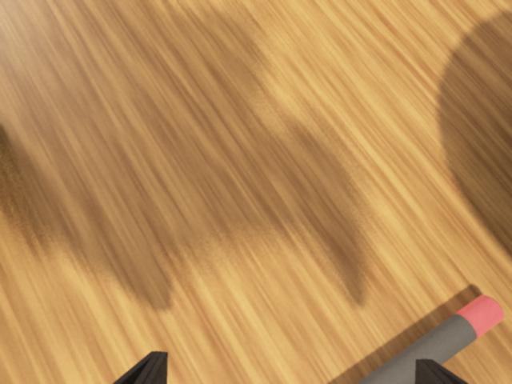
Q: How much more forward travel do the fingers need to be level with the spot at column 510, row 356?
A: around 1.7 inches
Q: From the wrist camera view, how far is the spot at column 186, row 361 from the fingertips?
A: around 1.9 inches
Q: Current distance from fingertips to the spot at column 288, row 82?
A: around 5.0 inches
